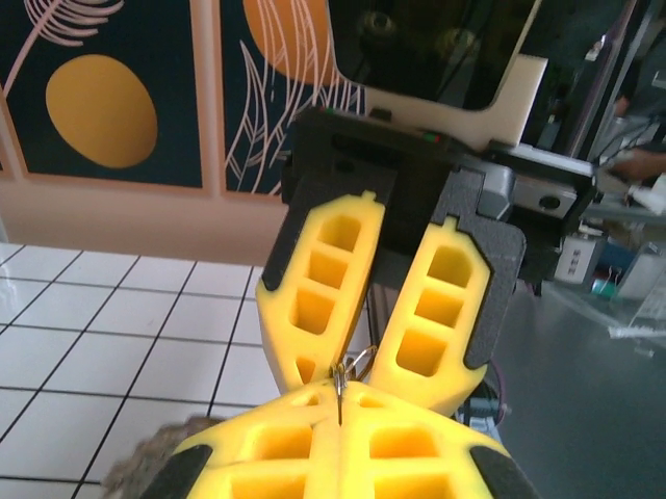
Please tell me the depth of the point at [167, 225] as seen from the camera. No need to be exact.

76 centimetres

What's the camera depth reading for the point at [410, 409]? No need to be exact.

8 centimetres

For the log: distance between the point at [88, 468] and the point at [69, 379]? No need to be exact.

13 centimetres

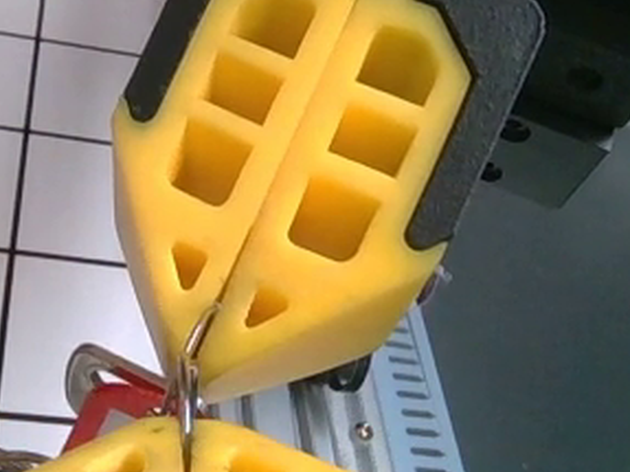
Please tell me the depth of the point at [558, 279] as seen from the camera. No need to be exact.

60 centimetres

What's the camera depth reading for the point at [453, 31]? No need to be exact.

13 centimetres

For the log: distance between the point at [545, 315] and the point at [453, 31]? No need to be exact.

47 centimetres

